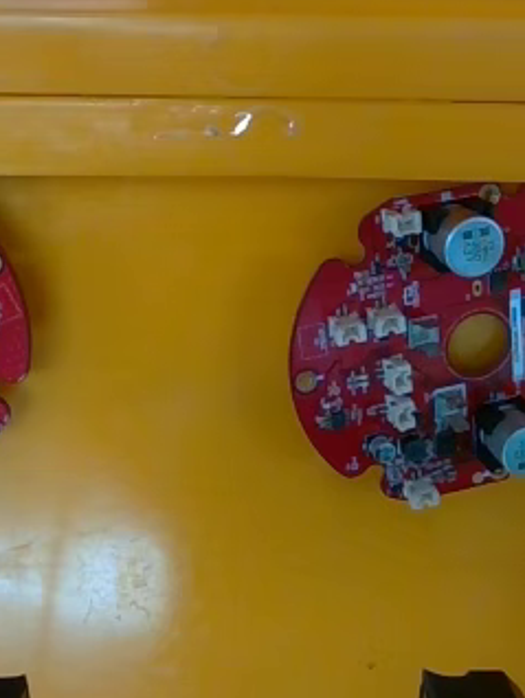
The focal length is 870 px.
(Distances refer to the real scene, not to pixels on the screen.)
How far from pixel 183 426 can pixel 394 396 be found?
63mm

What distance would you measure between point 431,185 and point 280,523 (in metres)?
0.114

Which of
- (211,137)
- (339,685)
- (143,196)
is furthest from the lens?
(339,685)

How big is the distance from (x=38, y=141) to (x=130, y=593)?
0.168m

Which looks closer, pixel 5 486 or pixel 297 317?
pixel 297 317

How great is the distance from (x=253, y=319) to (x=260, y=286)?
10 mm

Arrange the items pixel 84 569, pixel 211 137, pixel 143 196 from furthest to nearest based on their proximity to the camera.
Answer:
pixel 84 569
pixel 143 196
pixel 211 137

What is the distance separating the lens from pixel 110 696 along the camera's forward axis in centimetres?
29.6

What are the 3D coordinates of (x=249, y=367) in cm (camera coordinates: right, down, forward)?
(-0.4, 0.5, 25.0)

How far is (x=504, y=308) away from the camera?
0.793 feet

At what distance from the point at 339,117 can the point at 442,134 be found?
20 millimetres

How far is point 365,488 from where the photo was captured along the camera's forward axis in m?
0.269

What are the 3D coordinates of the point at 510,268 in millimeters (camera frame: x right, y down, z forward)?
(67, -22, 236)

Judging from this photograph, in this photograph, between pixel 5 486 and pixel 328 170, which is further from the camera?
pixel 5 486

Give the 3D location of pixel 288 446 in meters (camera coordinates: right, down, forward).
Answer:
(0.008, 0.029, 0.261)

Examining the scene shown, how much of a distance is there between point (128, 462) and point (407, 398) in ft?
0.278

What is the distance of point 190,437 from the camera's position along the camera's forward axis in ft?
0.846

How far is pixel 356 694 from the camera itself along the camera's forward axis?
30.2cm

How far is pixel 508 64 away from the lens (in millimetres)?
159

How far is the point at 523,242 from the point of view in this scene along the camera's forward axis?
23.4 cm

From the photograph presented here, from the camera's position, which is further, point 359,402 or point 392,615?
point 392,615

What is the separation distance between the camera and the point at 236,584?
28.1cm

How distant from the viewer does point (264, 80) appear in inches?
6.19
